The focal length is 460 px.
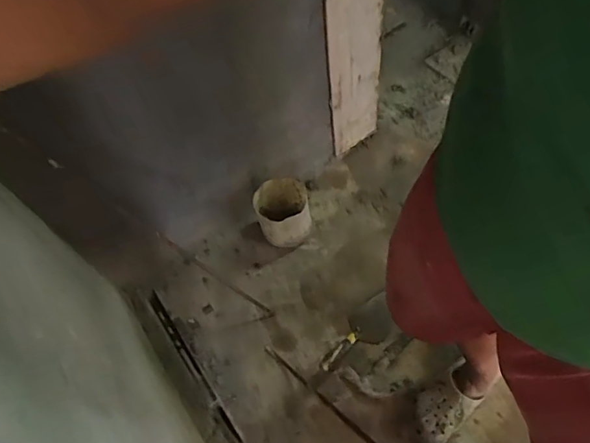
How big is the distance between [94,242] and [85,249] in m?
0.031

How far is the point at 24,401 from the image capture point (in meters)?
0.477

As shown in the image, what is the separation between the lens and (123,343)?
104.6 cm

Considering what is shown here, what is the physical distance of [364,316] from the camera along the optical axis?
4.169 feet

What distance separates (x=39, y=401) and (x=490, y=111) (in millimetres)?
529

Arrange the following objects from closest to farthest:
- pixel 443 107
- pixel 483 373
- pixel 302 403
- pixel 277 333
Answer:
pixel 483 373, pixel 302 403, pixel 277 333, pixel 443 107

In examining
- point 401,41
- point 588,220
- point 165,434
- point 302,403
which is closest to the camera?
point 588,220

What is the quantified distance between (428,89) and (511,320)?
5.028ft

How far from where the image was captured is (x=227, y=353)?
50.05 inches

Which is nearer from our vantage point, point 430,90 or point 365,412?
point 365,412

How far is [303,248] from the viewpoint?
1.414 m

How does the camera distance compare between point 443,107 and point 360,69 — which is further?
point 443,107

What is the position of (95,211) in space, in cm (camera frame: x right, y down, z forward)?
(-52.2, -2.5, 122.2)

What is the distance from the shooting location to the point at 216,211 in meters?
1.444

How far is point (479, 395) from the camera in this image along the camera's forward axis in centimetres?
107.4

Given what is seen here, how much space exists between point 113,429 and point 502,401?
2.987ft

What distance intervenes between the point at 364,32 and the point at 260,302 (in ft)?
2.717

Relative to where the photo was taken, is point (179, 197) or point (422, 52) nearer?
point (179, 197)

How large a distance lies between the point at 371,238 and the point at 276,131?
43.5cm

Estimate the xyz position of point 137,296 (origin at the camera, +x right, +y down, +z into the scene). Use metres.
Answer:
(-0.475, 0.225, 1.396)

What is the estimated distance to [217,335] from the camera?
4.251ft

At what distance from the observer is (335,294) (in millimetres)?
1321

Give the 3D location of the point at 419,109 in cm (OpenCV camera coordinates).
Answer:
(46.4, -41.9, 169.2)
